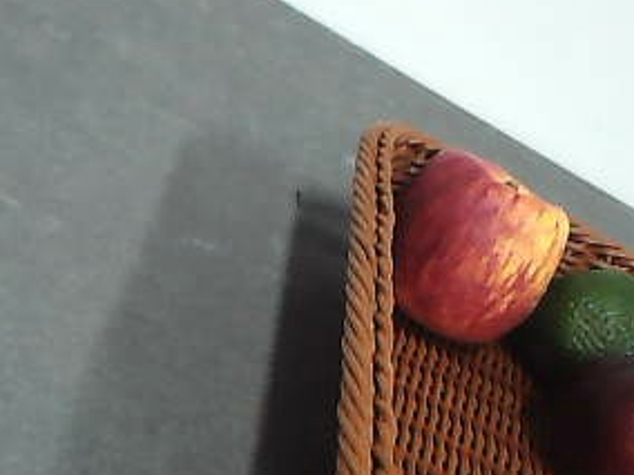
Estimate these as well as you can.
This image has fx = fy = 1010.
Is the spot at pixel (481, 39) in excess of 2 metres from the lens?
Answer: nope
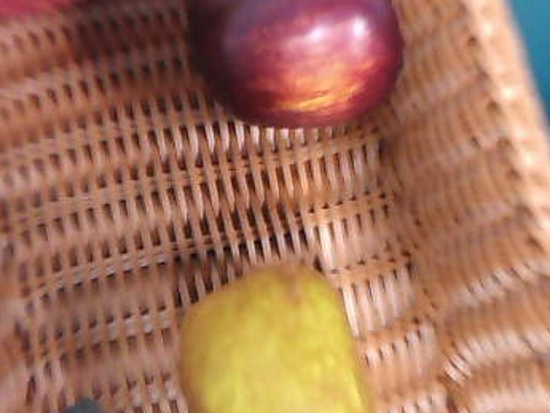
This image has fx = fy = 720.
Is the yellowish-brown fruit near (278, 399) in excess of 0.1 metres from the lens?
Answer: yep
